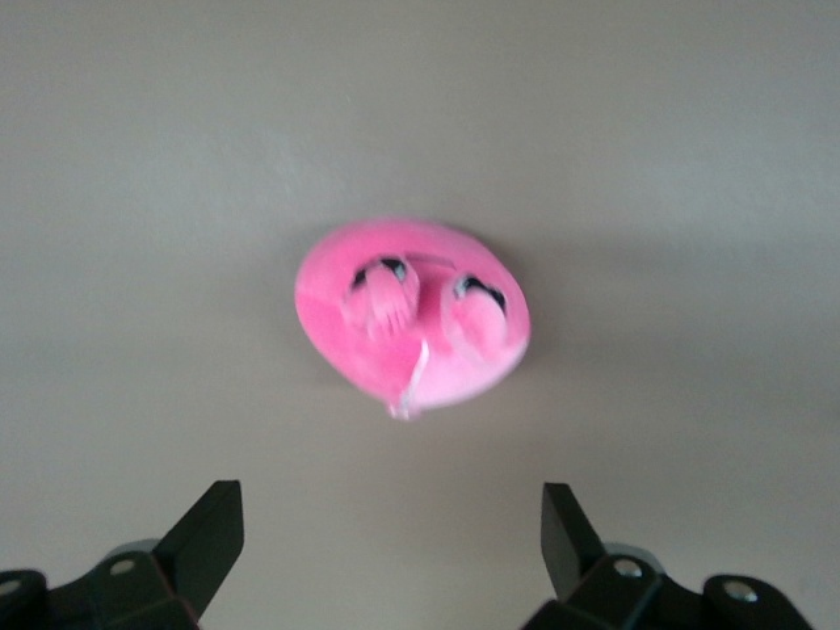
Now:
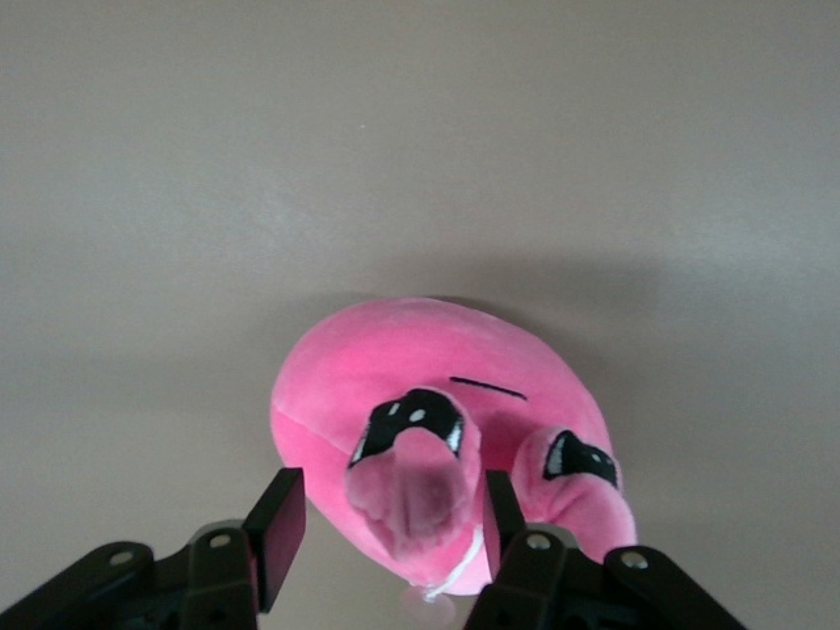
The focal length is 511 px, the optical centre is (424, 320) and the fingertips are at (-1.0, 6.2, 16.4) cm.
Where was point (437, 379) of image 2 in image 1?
[396, 253]
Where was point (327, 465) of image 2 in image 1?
[331, 313]
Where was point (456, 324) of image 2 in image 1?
[413, 226]
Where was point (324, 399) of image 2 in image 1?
[329, 277]
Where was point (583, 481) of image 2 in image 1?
[475, 297]
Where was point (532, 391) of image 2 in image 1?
[459, 263]
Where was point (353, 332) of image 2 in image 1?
[344, 232]
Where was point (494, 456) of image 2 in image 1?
[432, 297]
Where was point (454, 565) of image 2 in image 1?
[412, 367]
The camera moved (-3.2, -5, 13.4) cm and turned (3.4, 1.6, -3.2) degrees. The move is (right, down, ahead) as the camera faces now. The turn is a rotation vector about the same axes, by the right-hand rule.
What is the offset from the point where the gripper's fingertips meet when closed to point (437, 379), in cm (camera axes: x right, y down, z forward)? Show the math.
Same point in image 1: (396, 253)
Lens distortion: small
With the camera's turn undone = (396, 253) rotated by (-3.4, -1.6, 3.2) degrees = (385, 282)
Parallax in y = 282 - 379 = -97 px
Pixels from centre = 282 - 320 = -38 px
Depth = (focal length × move down - pixels from centre × move ahead) / parallax = (511 × (-5) - (-38) × 13.4) / (-97) = (-2555 - (-509.2)) / (-97) = -2045.8 / (-97) = 21.1 cm
Right of the camera = (x - centre x) × depth / focal length = (437 - 424) × 21.1 / 511 = 0.5 cm
Down from the camera = (y - centre y) × depth / focal length = (379 - 320) × 21.1 / 511 = 2.4 cm
From the fingertips = (right, down, depth) - fingertips = (0.5, 2.4, 21.1) - (-1.0, 6.2, 16.4) = (1.5, -3.8, 4.7) cm
Between the fingers? no
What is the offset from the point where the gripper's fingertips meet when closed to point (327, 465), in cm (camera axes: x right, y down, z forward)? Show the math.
Same point in image 1: (331, 313)
Lens distortion: small
With the camera's turn undone = (331, 313) rotated by (-3.4, -1.6, 3.2) degrees = (316, 338)
Parallax in y = 338 - 465 = -127 px
Pixels from centre = 338 - 320 = 18 px
Depth = (focal length × move down - pixels from centre × move ahead) / parallax = (511 × (-5) - 18 × 13.4) / (-127) = (-2555 - 241.2) / (-127) = -2796.2 / (-127) = 22.0 cm
Right of the camera = (x - centre x) × depth / focal length = (327 - 424) × 22.0 / 511 = -4.2 cm
Down from the camera = (y - centre y) × depth / focal length = (465 - 320) × 22.0 / 511 = 6.2 cm
From the fingertips = (right, down, depth) - fingertips = (-4.2, 6.2, 22.0) - (-1.0, 6.2, 16.4) = (-3.2, 0.0, 5.6) cm
Between the fingers? no
